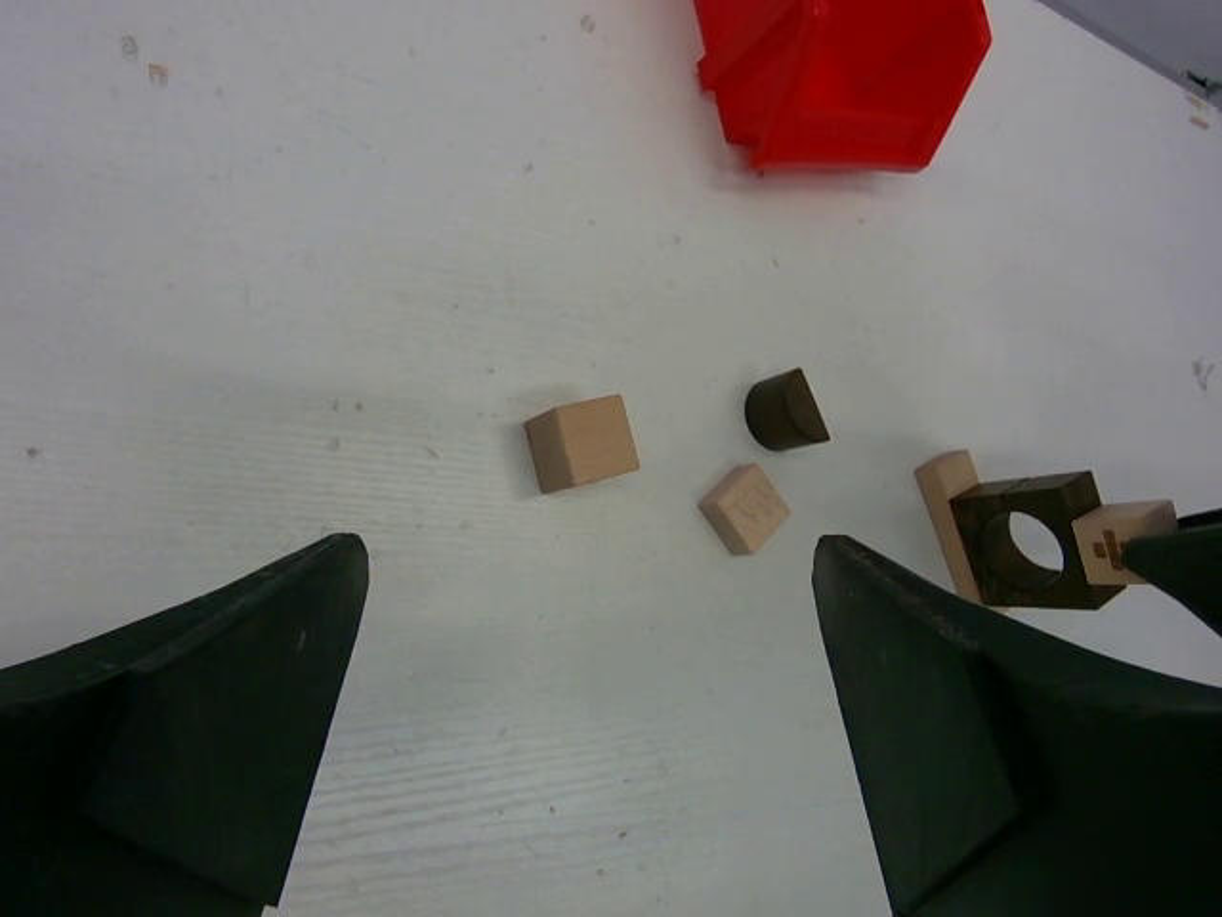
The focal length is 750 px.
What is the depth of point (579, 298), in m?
0.317
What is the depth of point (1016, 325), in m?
0.481
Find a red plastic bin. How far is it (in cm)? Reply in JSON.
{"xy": [829, 85], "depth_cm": 41.7}
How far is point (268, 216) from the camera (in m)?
0.260
